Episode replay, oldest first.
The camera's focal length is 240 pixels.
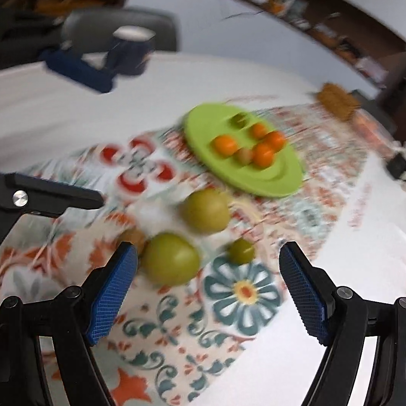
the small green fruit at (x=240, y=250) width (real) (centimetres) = 3
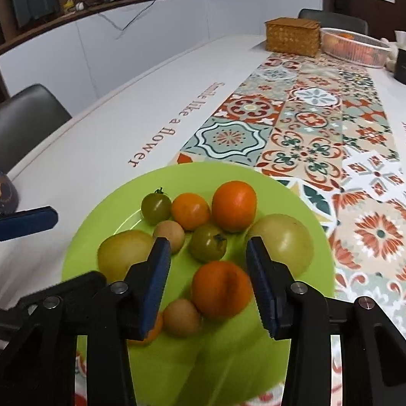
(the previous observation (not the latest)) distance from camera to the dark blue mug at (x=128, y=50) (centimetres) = 38
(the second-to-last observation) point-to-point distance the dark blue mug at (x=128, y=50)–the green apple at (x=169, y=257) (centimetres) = 38
